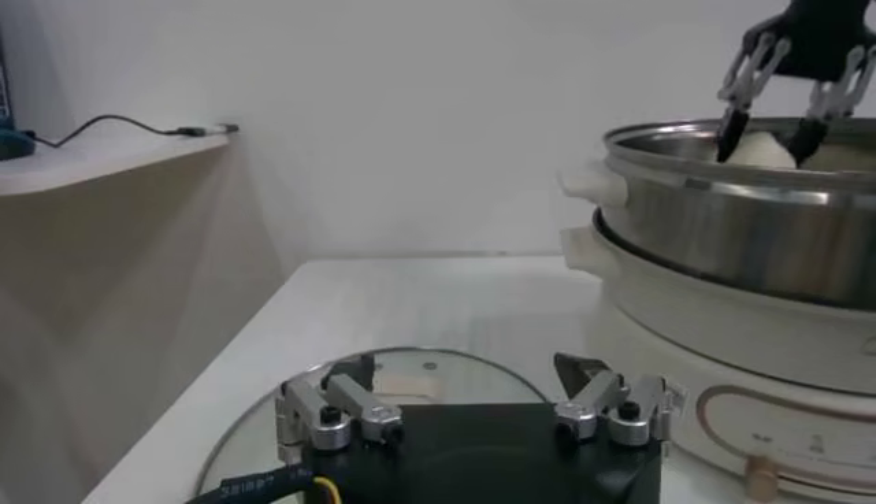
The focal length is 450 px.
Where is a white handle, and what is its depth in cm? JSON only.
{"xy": [594, 184], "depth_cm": 33.4}
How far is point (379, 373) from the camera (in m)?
0.428
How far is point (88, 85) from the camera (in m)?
0.677
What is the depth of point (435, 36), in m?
0.615
